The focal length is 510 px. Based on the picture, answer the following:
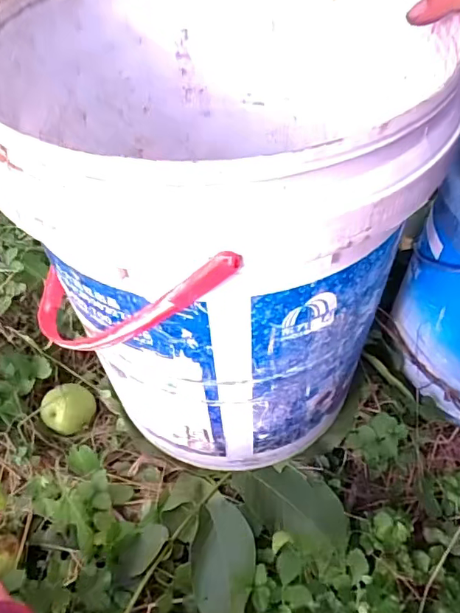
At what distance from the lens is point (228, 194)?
0.763 ft

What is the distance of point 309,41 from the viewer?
0.45m

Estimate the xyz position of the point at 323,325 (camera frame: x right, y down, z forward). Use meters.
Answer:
(0.063, 0.013, 0.341)

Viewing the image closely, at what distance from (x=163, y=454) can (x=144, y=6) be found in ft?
1.33

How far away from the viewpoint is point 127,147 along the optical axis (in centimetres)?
48.8

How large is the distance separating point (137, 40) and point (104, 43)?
2.9 centimetres

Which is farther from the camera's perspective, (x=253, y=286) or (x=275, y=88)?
(x=275, y=88)

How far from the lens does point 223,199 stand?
23.5 centimetres

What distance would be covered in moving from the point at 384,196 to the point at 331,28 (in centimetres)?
25.1

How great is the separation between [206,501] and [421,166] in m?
0.36

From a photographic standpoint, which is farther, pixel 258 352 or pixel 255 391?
pixel 255 391

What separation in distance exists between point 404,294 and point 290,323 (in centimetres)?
27.9

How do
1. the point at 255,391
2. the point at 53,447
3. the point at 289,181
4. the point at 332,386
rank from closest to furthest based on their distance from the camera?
1. the point at 289,181
2. the point at 255,391
3. the point at 332,386
4. the point at 53,447

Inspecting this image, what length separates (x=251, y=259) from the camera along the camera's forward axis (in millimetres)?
260

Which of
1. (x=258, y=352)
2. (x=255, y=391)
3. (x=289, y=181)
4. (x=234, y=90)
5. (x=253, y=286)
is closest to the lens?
(x=289, y=181)

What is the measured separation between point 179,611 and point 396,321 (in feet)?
1.19

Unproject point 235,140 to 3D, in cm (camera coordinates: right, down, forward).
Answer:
(0.6, -16.8, 52.3)

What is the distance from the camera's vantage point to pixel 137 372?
391 mm

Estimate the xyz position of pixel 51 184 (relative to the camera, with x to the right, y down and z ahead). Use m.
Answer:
(-0.084, -0.057, 0.243)

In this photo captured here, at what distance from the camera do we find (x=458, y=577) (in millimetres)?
436

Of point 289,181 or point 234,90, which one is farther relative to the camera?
point 234,90

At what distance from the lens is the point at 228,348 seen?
0.33m

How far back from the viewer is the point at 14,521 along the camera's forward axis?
480 mm
